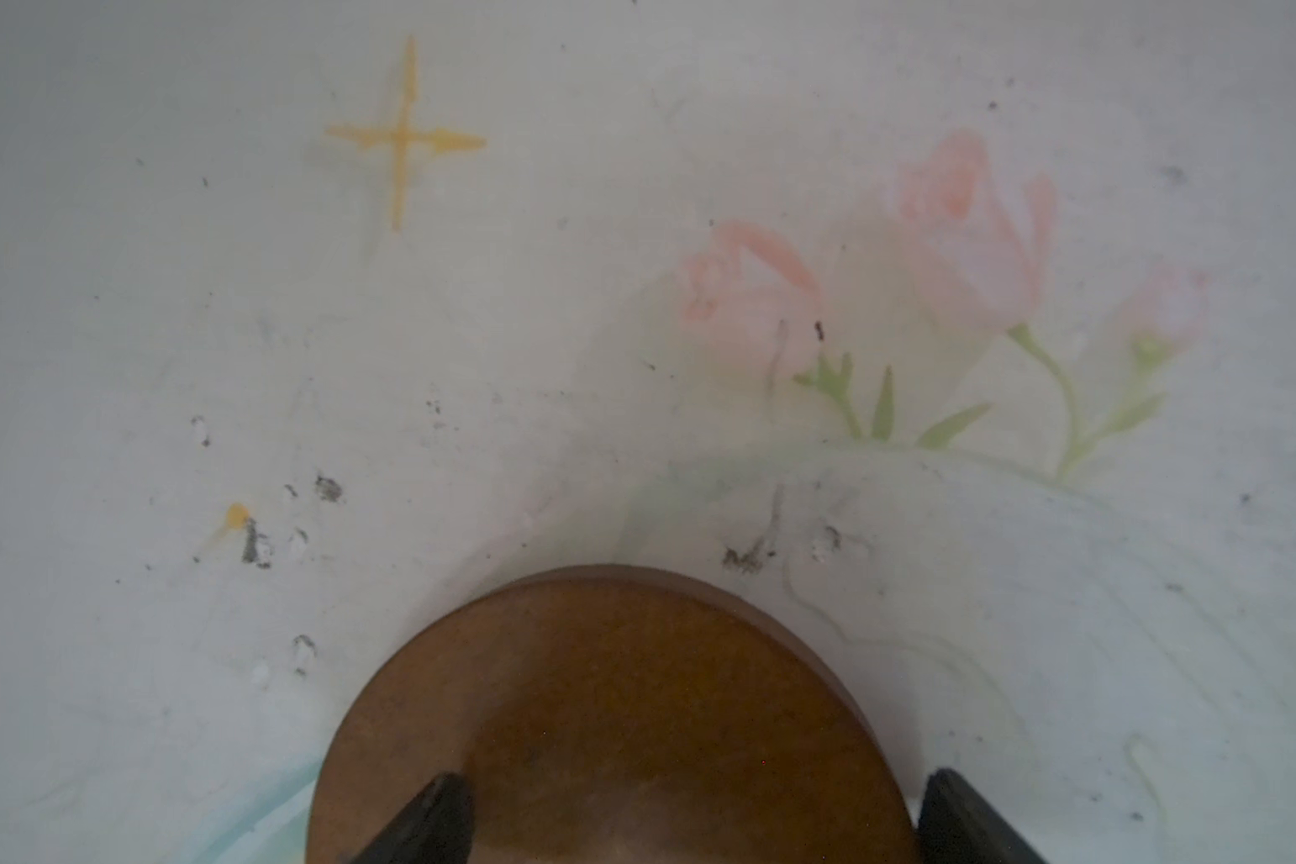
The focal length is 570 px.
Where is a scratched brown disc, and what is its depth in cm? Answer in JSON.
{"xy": [693, 863], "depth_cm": 8.9}
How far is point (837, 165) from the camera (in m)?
0.10
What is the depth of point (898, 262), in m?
0.10
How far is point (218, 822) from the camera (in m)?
0.12
